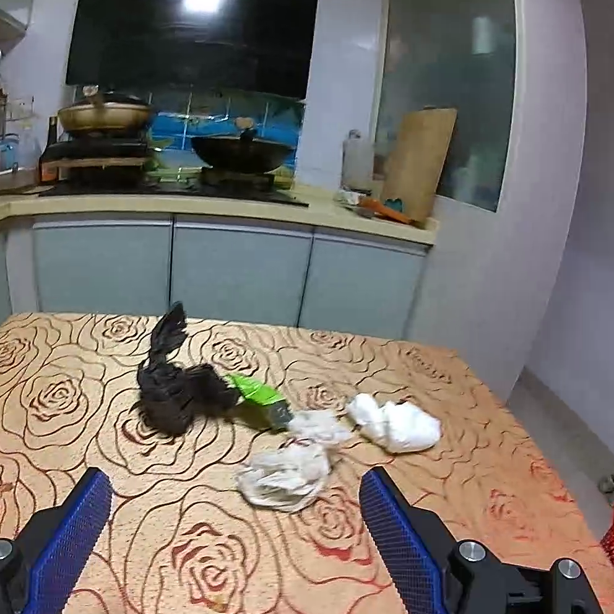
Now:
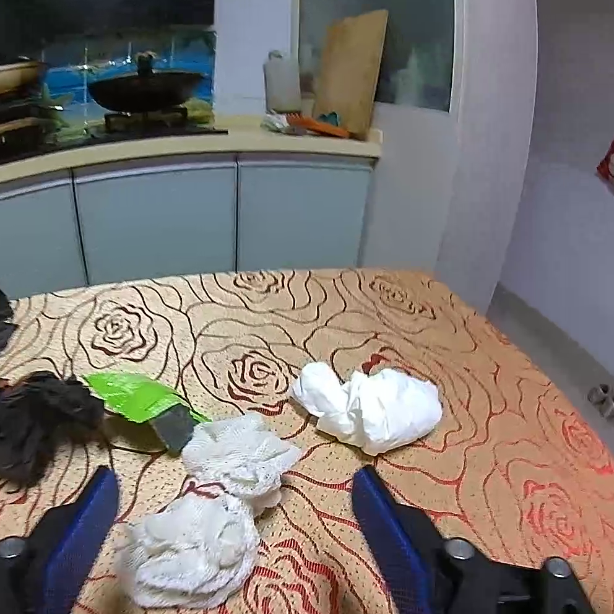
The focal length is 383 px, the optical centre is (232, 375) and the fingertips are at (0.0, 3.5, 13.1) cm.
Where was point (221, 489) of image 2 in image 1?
[312, 441]
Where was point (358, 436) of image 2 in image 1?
[385, 438]
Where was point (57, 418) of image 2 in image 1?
[203, 398]
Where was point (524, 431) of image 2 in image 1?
[499, 461]
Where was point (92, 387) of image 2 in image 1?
[233, 382]
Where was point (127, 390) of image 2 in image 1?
[254, 386]
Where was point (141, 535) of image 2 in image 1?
[261, 462]
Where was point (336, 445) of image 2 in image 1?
[370, 444]
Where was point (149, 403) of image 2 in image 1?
[268, 396]
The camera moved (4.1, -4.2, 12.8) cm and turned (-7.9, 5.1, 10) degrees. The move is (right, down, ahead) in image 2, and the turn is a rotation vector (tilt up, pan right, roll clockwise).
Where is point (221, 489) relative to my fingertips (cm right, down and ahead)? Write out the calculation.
Match in image 1: (312, 441)
Lens distortion: small
Without the rotation = (312, 441) rotated by (7.9, -5.1, -10) degrees = (282, 376)
Disparity in y = 376 − 489 = -113 px
Pixels from centre = 376 − 375 = 1 px
Depth = (focal length × move down − pixels from centre × move ahead) ÷ disparity = (383 × (-4.2) − 1 × 12.8) ÷ (-113) = (-1608.6 − 12.8) ÷ (-113) = -1621.4 ÷ (-113) = 14.3 cm
Right of the camera = (x − centre x) × depth ÷ focal length = (221 − 232) × 14.3 ÷ 383 = -0.4 cm
Down from the camera = (y − centre y) × depth ÷ focal length = (489 − 375) × 14.3 ÷ 383 = 4.3 cm
Offset = (right, down, depth) − fingertips = (-0.4, 4.3, 14.3) − (0.0, 3.5, 13.1) = (-0.4, 0.8, 1.2) cm
Between the fingers? maybe
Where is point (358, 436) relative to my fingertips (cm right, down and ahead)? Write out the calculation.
Match in image 1: (385, 438)
Lens distortion: small
Without the rotation = (385, 438) rotated by (7.9, -5.1, -10) degrees = (349, 360)
Disparity in y = 360 − 436 = -76 px
Pixels from centre = 360 − 375 = -15 px
Depth = (focal length × move down − pixels from centre × move ahead) ÷ disparity = (383 × (-4.2) − (-15) × 12.8) ÷ (-76) = (-1608.6 − (-192)) ÷ (-76) = -1416.6 ÷ (-76) = 18.6 cm
Right of the camera ≈ 6.5 cm
Down from the camera ≈ 3.1 cm
Offset = (right, down, depth) − fingertips = (6.5, 3.1, 18.6) − (0.0, 3.5, 13.1) = (6.5, -0.4, 5.5) cm
Between the fingers? no
